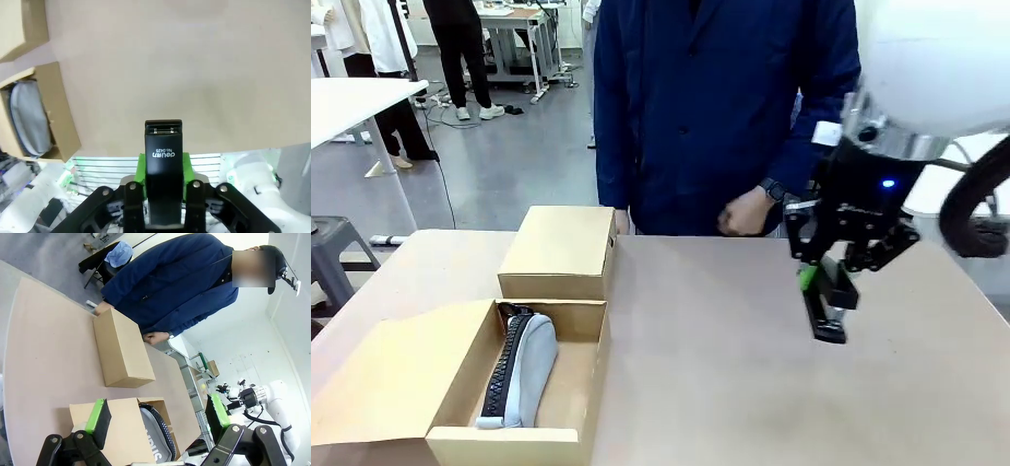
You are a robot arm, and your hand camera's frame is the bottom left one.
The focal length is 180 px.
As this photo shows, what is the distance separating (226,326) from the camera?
350.5cm

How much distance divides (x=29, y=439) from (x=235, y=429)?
0.335 meters

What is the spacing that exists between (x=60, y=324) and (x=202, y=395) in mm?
1999

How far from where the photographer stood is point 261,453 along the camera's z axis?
0.075 meters

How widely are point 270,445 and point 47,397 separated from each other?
0.384m

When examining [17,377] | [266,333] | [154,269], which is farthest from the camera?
[266,333]

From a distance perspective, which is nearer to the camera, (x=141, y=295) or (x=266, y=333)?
(x=141, y=295)

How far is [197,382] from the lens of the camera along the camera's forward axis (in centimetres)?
211.4

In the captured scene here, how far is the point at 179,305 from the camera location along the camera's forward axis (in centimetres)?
79.1

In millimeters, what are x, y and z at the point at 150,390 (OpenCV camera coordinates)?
(-22, 164, 749)

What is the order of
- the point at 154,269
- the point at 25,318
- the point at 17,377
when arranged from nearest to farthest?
the point at 17,377 → the point at 25,318 → the point at 154,269

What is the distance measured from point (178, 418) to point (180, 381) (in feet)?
1.114

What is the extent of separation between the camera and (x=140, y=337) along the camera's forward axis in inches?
26.41

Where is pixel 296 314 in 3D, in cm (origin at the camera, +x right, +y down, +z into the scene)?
(227.7, -60.4, 215.6)

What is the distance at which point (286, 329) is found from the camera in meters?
2.592

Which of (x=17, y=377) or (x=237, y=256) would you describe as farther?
(x=237, y=256)

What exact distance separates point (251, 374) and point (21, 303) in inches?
140.95

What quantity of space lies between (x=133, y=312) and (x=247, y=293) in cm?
273.6

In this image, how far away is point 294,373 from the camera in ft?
8.537

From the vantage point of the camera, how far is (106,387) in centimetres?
51.1

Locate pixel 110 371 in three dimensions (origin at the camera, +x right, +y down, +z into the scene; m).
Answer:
(-0.134, 0.056, 0.507)

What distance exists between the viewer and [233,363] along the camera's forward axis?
3333 mm

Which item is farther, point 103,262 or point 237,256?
point 103,262
